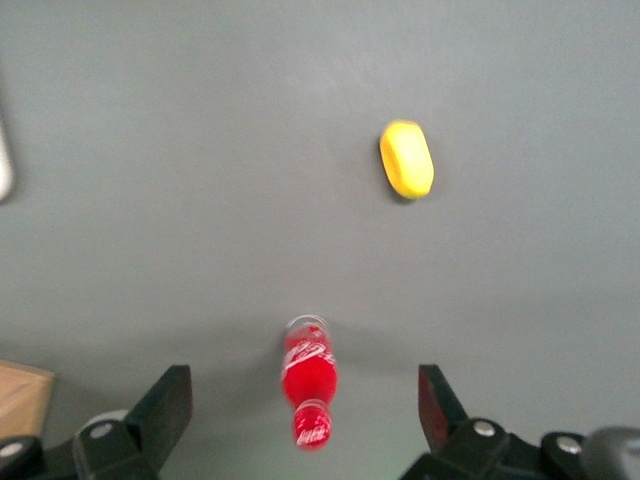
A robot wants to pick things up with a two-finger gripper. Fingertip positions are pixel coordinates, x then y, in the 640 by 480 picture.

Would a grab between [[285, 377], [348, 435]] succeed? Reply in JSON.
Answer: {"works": true}

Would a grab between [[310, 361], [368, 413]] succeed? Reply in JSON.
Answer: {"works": false, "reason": "misses"}

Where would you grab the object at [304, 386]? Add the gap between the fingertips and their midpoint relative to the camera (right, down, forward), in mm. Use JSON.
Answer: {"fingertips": [[272, 418], [347, 406]], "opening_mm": 62, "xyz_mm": [-12, 141, 315]}

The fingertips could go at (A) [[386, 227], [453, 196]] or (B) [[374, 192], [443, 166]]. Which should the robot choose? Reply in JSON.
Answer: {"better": "B", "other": "misses"}

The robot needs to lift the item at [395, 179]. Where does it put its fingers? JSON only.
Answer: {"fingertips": [[402, 202], [407, 122]]}

